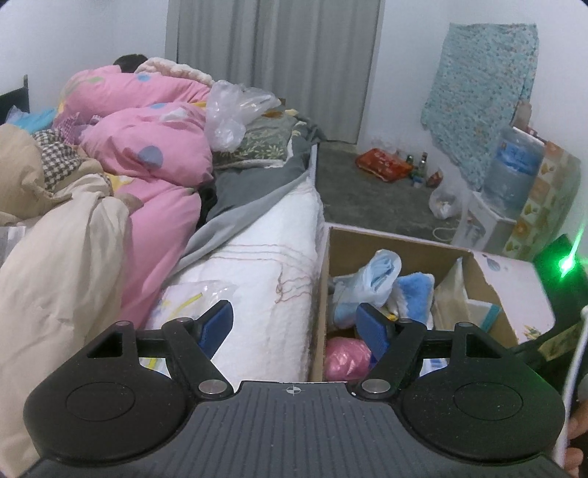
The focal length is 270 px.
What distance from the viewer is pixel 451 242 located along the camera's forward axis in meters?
1.39

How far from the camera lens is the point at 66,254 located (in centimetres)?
15.7

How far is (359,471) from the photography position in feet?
0.11

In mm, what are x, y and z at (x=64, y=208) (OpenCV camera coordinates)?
(-201, -29, 177)

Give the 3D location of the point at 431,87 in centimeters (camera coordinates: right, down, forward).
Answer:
(127.6, -144.1, 204.2)

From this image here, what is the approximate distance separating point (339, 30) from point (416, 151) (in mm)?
1408

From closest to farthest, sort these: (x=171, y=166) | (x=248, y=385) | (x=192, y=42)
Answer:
(x=248, y=385) → (x=171, y=166) → (x=192, y=42)

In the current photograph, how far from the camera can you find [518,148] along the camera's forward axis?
848mm

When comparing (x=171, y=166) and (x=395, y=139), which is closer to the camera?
(x=171, y=166)

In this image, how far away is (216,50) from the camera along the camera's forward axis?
7.380ft

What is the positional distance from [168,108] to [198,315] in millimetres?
516

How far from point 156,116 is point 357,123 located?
2530 mm

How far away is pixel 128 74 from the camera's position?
24.26 inches

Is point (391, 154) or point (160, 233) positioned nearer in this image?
point (160, 233)

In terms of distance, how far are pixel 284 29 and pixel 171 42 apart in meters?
1.15

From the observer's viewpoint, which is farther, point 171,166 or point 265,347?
point 171,166

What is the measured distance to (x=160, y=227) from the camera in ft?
1.01

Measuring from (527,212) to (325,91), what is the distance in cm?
223.5

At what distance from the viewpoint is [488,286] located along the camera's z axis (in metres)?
0.28

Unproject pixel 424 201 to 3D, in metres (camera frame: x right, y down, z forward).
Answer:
(0.926, -0.291, 1.806)

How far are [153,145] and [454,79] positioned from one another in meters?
2.25

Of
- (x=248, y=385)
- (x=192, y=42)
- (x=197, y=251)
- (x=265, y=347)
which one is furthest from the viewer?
(x=192, y=42)

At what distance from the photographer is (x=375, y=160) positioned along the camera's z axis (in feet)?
6.82
